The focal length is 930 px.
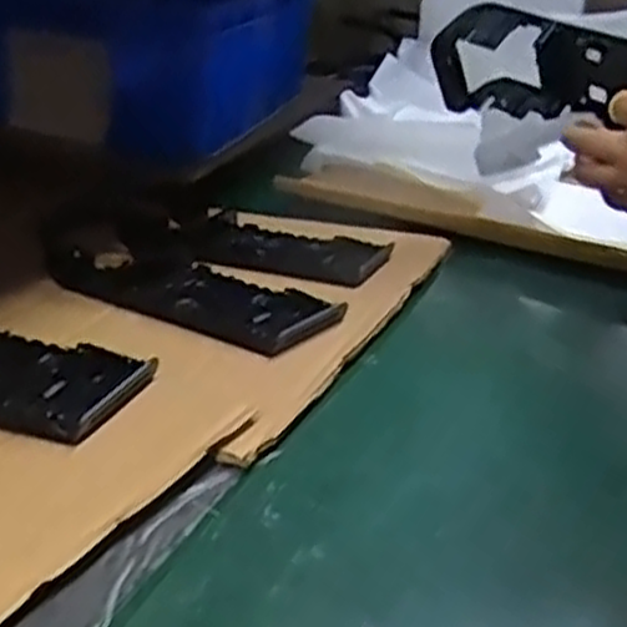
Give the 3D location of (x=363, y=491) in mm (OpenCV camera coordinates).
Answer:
(24, 86, 447)

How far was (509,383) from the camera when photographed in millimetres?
607

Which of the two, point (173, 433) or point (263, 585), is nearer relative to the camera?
point (263, 585)

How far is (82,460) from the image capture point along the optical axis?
0.426 meters

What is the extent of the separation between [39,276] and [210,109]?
0.293m

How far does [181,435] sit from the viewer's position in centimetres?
45.9

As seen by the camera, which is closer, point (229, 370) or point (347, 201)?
point (229, 370)

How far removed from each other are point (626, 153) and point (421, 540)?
287 millimetres

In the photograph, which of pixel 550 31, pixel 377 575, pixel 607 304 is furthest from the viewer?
pixel 607 304

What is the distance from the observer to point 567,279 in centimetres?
75.4

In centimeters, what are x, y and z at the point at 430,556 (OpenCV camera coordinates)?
(5.2, 10.8, 41.2)

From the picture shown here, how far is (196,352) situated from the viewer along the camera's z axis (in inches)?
21.84

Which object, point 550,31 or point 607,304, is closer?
point 550,31

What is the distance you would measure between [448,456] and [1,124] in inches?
24.59

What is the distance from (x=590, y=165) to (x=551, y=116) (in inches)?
3.59

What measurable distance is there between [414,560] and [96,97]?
0.615 m

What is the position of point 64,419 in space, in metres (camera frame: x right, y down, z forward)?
(-0.119, 0.051, 0.444)

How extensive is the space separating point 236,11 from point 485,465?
0.568m

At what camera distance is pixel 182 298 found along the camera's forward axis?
60.9 cm

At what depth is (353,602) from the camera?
37.1cm

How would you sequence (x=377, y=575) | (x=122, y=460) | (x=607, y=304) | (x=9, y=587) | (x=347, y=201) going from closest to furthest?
1. (x=9, y=587)
2. (x=377, y=575)
3. (x=122, y=460)
4. (x=607, y=304)
5. (x=347, y=201)

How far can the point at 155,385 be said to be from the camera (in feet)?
1.649

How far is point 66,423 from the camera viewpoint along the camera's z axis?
44.2 centimetres
